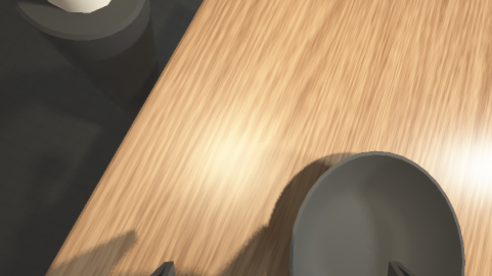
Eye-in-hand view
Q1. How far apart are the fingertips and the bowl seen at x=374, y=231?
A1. 16.2 centimetres away.

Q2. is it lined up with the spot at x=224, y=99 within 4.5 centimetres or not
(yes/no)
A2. no

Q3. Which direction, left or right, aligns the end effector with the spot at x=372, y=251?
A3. Right, I think.

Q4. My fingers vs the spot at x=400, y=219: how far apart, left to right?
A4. About 11.6 centimetres right, I think.

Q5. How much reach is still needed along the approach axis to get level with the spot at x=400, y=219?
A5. About 12.5 centimetres along the axis.

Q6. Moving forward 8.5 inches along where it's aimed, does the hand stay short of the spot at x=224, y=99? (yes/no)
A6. no

